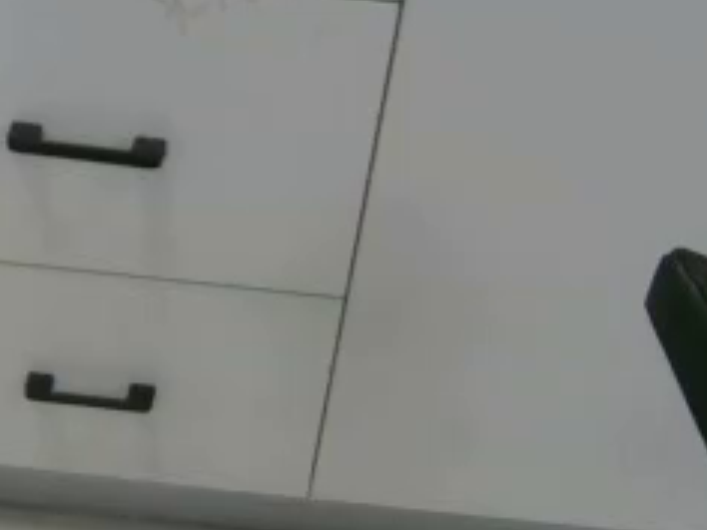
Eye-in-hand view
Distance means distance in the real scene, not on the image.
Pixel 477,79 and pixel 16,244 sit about 34.0 centimeters from each other.
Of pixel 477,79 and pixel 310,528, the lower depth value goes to pixel 477,79.
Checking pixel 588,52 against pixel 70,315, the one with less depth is pixel 588,52.
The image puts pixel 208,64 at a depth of 63.0 centimeters.
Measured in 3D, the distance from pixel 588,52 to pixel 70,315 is 40.4 centimeters.
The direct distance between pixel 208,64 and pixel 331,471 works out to 36.5 centimeters.
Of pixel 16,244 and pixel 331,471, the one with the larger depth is pixel 331,471.
